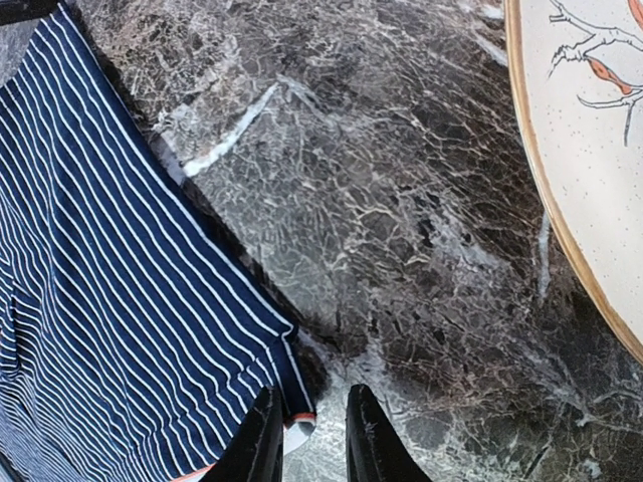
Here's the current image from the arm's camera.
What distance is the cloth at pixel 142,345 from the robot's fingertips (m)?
Something like 0.076 m.
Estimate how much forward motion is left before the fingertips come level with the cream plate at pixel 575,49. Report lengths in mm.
Something like 20 mm.
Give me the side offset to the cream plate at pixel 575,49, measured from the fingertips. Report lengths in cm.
That's 7.2 cm to the right.
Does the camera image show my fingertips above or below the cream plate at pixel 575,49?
The fingertips appear below the cream plate at pixel 575,49 in the camera image.
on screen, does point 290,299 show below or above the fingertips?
Point 290,299 appears above the fingertips in the picture.
